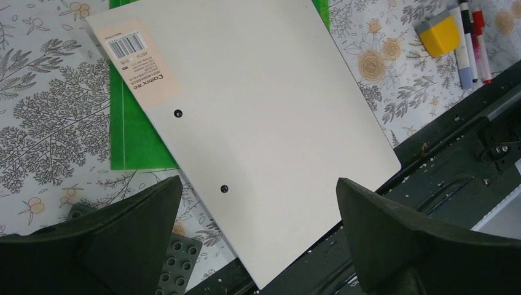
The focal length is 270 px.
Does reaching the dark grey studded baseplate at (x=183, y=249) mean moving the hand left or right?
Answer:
It's left for the dark grey studded baseplate at (x=183, y=249).
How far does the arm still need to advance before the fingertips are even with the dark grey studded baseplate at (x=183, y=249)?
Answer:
Around 1.3 cm forward.
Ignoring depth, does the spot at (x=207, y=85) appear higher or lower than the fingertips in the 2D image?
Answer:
In the 2D image, the spot at (x=207, y=85) appears higher than the fingertips.
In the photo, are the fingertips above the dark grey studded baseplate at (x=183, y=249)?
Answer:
Yes.
